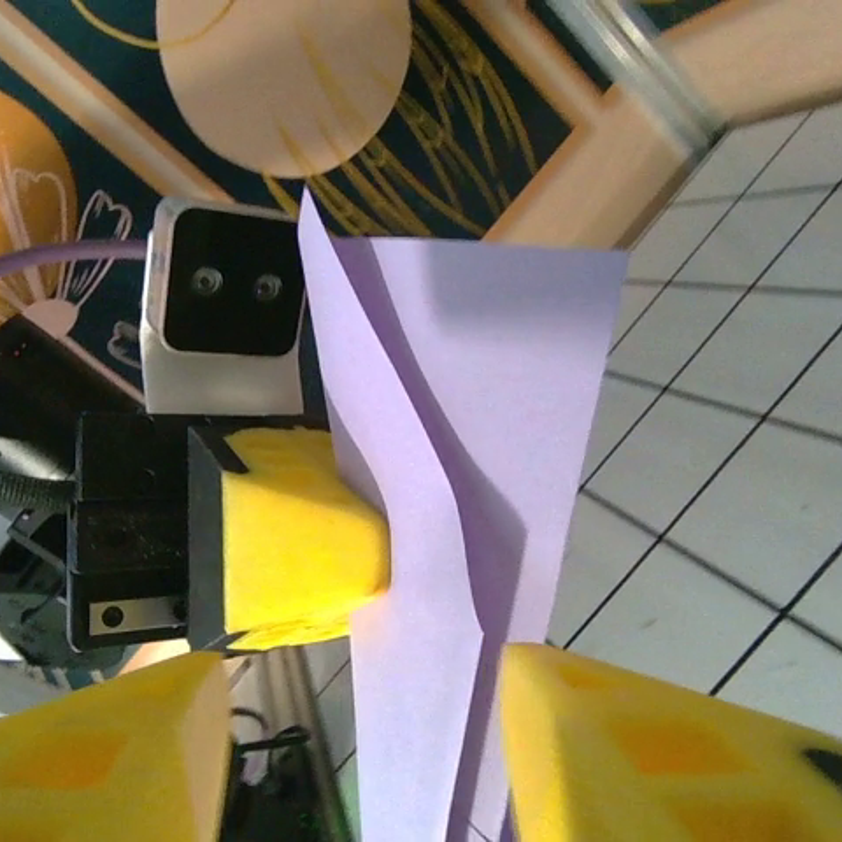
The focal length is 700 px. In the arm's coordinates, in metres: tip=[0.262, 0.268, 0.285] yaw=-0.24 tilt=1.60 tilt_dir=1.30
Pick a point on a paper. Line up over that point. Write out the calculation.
Paper: pixel (492, 334)
Where the gripper would land: below the picture
Error right in the picture ≈ 0.041 m
Error up in the picture ≈ 0.037 m
Picture right, in the arm's axes = (cos(yaw), sin(yaw)) = (cos(-0.24), sin(-0.24)) = (0.971, -0.238)
Picture up, in the arm's axes = (-sin(yaw), cos(yaw)) = (0.238, 0.971)
Move = error right · picture right + error up · picture up = 0.041 · (0.971, -0.238) + 0.037 · (0.238, 0.971) = (0.049, 0.026) m
Target = tip + move = (0.262, 0.268) + (0.049, 0.026) = (0.311, 0.294) m
Length of the move = √(0.049² + 0.026²) = 0.055 m
Lined up before moving (within 0.02 m)? 0.055 ≥ 0.02, so no
